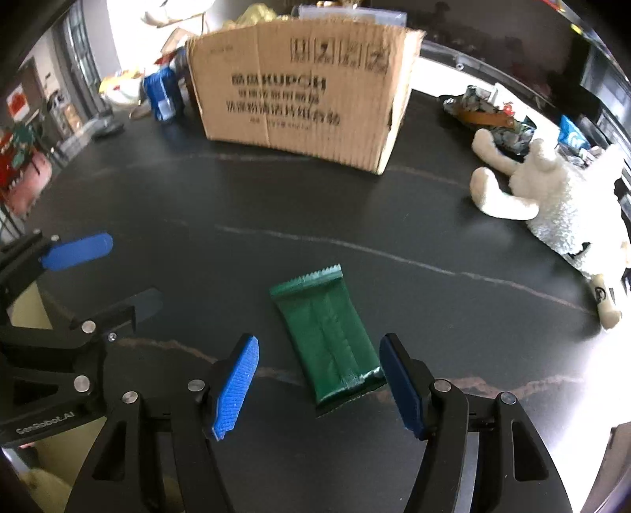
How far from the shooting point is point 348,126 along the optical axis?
193 millimetres

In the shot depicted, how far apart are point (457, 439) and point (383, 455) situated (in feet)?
0.349

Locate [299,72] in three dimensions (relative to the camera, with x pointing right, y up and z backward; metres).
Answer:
(-0.017, 0.173, -0.158)

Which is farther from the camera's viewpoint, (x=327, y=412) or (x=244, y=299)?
(x=244, y=299)

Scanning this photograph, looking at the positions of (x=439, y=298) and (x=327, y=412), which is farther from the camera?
(x=439, y=298)

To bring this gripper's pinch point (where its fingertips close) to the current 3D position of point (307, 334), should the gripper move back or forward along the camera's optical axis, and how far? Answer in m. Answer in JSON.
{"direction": "forward", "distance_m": 0.023}

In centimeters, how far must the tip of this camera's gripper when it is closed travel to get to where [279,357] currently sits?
4.4

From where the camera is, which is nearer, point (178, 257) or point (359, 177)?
point (178, 257)

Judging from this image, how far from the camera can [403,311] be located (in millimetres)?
170

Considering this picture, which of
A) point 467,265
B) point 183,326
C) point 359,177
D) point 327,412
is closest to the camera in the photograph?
point 327,412

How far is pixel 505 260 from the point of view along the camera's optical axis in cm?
19.1

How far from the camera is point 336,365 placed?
142mm

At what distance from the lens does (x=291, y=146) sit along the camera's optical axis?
0.787ft

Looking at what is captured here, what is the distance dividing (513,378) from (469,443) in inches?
2.62

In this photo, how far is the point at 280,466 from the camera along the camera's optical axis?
0.393 feet

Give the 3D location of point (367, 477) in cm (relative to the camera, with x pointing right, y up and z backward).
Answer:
(3.2, -13.6, -11.5)

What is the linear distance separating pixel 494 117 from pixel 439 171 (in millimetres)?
177

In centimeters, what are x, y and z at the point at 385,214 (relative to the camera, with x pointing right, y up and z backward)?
(6.0, 5.2, -21.2)

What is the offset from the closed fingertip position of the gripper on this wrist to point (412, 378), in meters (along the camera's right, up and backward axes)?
(0.034, -0.003, 0.050)

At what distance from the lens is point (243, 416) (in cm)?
13.5

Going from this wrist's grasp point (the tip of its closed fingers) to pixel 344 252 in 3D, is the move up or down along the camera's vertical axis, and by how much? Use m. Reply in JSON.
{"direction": "up", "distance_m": 0.051}

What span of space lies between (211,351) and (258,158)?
0.209 metres

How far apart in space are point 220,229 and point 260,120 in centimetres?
12.8

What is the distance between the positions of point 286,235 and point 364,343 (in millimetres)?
107

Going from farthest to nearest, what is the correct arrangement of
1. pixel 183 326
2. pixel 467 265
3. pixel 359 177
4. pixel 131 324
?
1. pixel 359 177
2. pixel 467 265
3. pixel 183 326
4. pixel 131 324

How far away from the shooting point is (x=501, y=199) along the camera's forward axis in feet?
0.630

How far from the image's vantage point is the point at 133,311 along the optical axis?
0.092 meters
